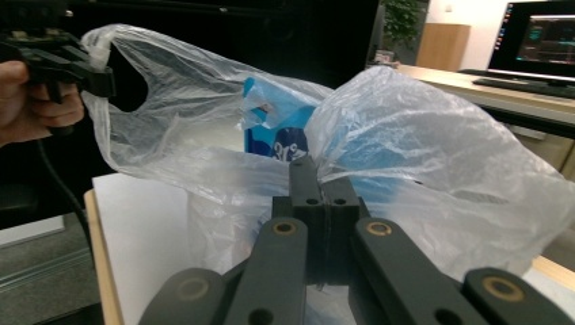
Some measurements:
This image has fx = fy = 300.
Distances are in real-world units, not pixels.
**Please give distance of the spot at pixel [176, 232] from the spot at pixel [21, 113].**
They're about 245mm apart.

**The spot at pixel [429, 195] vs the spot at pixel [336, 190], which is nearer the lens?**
Looks like the spot at pixel [336, 190].

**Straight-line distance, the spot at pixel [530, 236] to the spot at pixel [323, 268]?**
Approximately 101mm.

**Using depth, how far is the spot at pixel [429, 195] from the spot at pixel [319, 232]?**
roughly 64mm

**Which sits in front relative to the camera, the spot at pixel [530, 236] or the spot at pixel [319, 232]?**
The spot at pixel [319, 232] sits closer.

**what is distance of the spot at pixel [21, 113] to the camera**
326mm.

